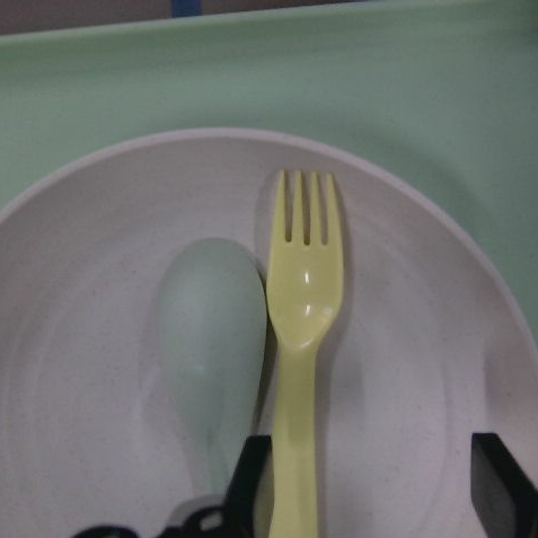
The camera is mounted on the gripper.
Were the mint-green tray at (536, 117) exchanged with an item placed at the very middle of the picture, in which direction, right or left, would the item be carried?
right
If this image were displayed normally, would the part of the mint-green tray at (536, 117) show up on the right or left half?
right
